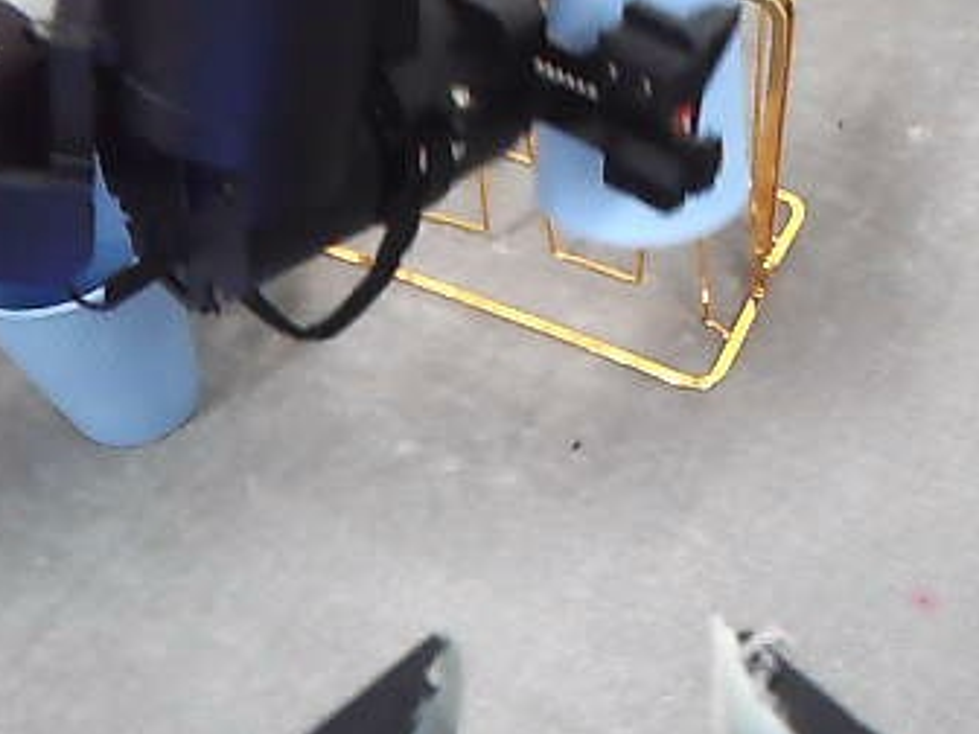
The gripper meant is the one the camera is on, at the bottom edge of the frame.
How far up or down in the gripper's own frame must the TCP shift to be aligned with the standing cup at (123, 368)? 9.9 cm down
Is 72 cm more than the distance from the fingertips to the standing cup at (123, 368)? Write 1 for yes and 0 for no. 1
